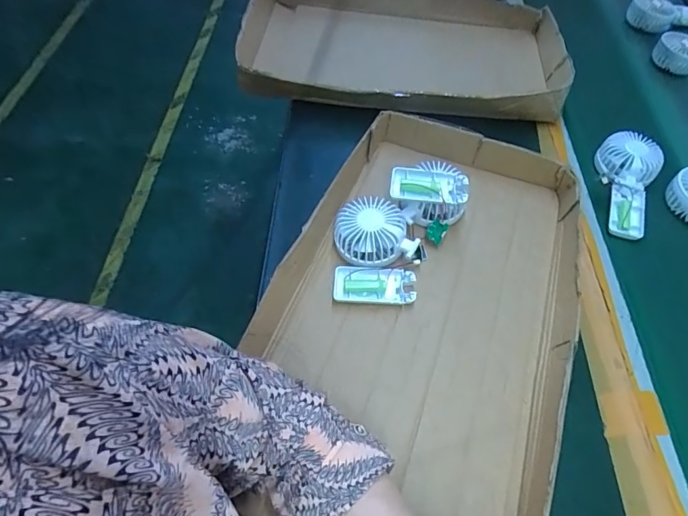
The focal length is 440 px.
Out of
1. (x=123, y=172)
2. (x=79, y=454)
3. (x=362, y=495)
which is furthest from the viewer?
(x=123, y=172)

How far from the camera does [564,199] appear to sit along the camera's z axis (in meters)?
0.57

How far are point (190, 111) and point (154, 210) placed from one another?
378mm

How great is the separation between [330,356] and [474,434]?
16.8 centimetres

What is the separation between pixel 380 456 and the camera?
362 mm

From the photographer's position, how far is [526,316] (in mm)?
501

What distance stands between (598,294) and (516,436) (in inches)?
8.13

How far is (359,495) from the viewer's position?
0.33 metres

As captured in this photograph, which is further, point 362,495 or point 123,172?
point 123,172

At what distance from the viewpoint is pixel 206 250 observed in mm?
1398

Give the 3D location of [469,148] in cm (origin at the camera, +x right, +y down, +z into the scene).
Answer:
(18.0, -15.7, 61.3)

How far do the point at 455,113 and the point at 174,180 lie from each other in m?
1.04

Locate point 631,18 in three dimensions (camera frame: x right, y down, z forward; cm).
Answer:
(60.4, -50.3, 87.1)

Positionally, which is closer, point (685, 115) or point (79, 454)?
point (79, 454)

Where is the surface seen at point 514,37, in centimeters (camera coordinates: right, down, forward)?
(35.2, -45.4, 87.4)

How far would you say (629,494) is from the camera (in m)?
0.40

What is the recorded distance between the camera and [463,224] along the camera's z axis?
1.884 feet

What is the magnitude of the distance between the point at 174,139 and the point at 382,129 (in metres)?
1.13

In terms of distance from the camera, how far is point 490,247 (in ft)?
1.85

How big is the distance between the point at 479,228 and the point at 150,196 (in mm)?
1153

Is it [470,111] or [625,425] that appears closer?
[625,425]

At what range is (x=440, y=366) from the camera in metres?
0.47

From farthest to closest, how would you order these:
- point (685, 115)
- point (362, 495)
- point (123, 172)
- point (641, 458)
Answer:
point (123, 172), point (685, 115), point (641, 458), point (362, 495)
